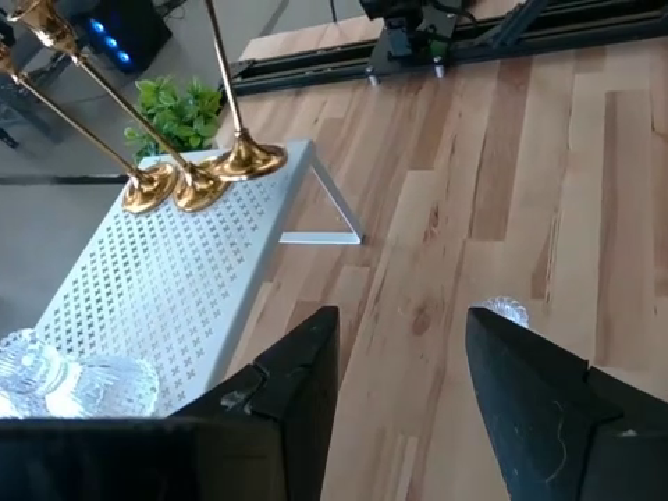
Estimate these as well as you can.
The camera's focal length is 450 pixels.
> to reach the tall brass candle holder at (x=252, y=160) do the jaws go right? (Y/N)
N
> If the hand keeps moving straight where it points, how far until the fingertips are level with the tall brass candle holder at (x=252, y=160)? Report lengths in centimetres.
Approx. 26.9 centimetres.
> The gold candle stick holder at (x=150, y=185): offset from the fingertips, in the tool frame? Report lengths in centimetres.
Shift 22.3 centimetres to the left, 3.4 centimetres down and 35.6 centimetres forward.
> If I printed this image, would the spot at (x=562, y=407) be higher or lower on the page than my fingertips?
In the image, the spot at (x=562, y=407) appears lower than the fingertips.
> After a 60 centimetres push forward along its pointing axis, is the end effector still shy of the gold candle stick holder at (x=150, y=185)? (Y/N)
N
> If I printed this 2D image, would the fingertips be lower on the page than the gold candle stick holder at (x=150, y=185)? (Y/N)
Y.
